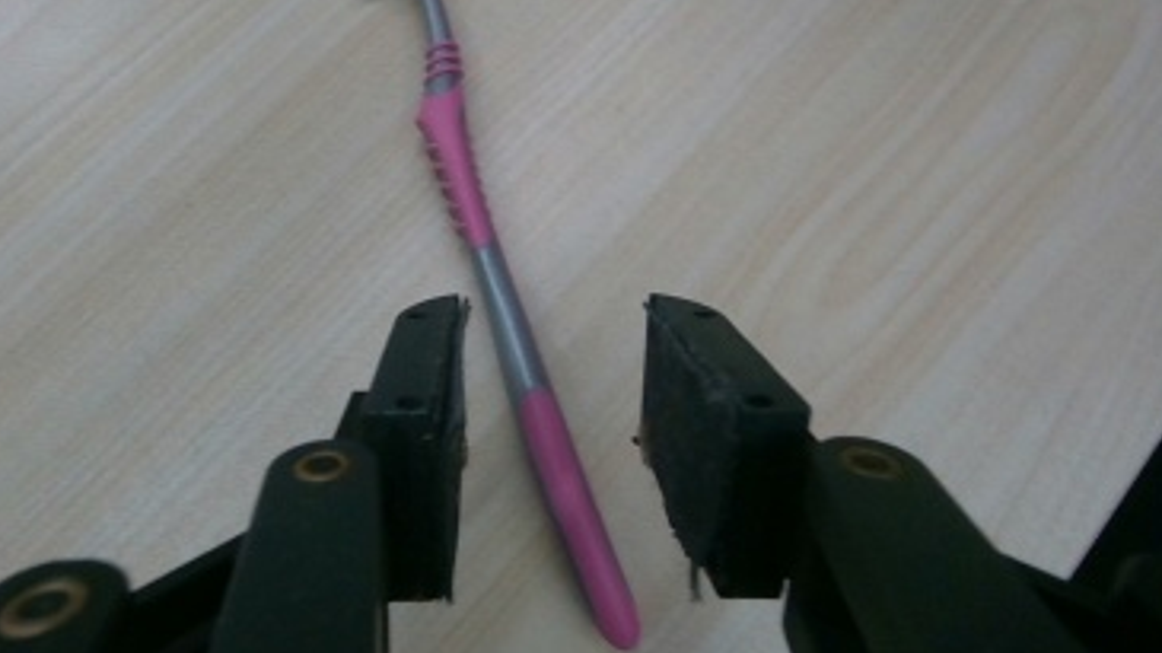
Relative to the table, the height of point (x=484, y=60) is 0.0 cm.
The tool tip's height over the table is 3.0 cm.
